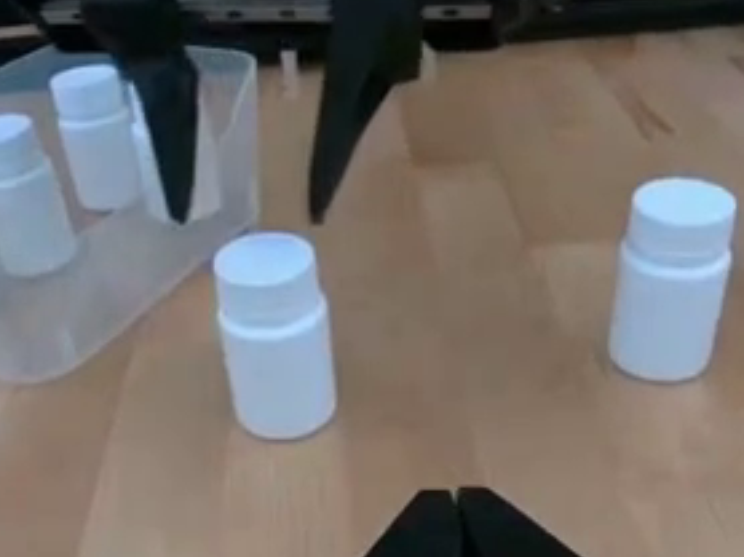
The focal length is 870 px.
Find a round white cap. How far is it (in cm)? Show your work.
Pixel: (263, 266)
Opposite edges: (218, 278), (317, 278)
Size in pixels = 317 - 218 = 99 px
Actual size: about 3.4 cm
Distance from the camera = focal length * actual size / size in pixels = 870 * 3.4 / 99 = 29.9 cm
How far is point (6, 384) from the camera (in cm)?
37.5
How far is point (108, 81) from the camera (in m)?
0.452
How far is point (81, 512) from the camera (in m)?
0.310
